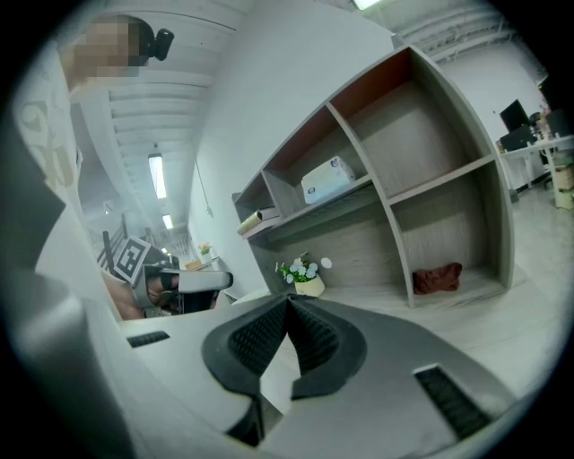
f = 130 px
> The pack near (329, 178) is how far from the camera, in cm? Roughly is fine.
approximately 34 centimetres
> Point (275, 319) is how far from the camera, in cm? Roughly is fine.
approximately 8 centimetres
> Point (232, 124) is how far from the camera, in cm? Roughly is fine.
approximately 78 centimetres
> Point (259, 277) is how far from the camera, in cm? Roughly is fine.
approximately 103 centimetres
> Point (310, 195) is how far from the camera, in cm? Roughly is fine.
approximately 37 centimetres
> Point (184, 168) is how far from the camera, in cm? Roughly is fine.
approximately 206 centimetres
